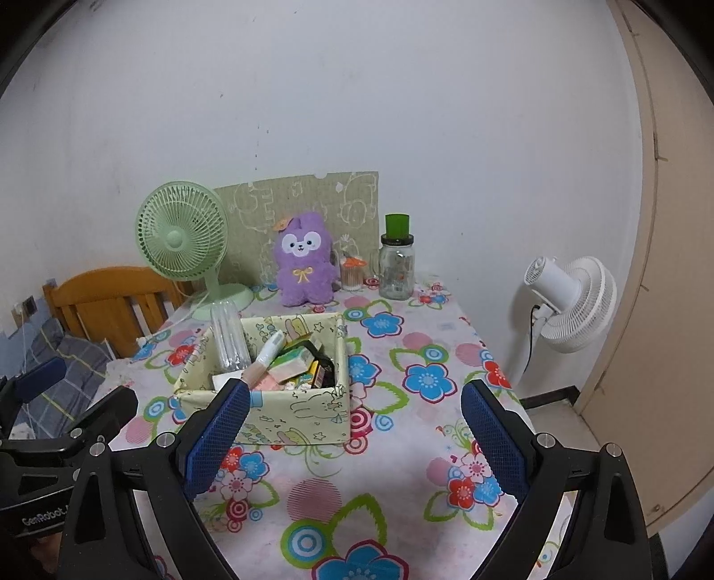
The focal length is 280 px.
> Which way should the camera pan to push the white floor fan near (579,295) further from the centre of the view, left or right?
left
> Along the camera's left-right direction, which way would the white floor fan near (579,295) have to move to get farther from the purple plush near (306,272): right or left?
right
